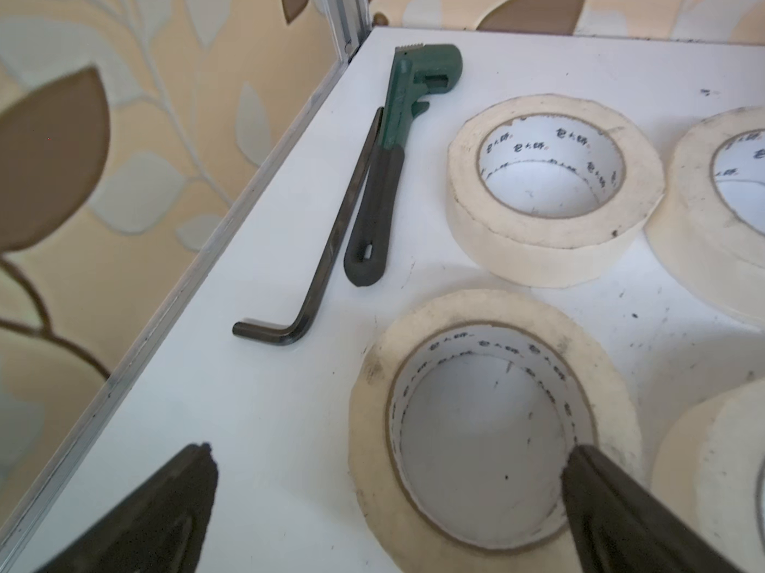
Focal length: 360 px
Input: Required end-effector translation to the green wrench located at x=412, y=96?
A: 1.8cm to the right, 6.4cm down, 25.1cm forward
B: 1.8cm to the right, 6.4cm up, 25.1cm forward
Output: B
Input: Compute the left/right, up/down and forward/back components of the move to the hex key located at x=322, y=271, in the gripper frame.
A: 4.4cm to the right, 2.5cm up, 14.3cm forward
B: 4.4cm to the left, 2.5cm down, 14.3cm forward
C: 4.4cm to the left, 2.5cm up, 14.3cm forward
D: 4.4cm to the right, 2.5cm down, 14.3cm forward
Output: B
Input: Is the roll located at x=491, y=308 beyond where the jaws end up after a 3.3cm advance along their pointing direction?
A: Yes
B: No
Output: A
